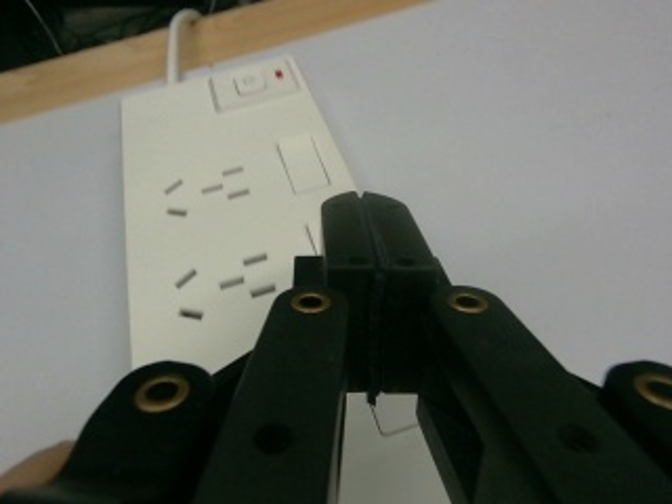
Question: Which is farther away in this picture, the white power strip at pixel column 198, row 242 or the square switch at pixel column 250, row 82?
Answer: the square switch

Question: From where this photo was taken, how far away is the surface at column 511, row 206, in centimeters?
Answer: 18.9 centimeters

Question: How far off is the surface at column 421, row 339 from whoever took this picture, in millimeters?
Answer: 86 millimeters

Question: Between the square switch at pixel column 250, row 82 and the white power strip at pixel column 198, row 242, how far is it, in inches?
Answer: 3.7 inches

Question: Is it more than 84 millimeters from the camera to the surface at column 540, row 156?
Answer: yes

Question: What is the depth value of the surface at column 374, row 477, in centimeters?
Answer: 11.2 centimeters

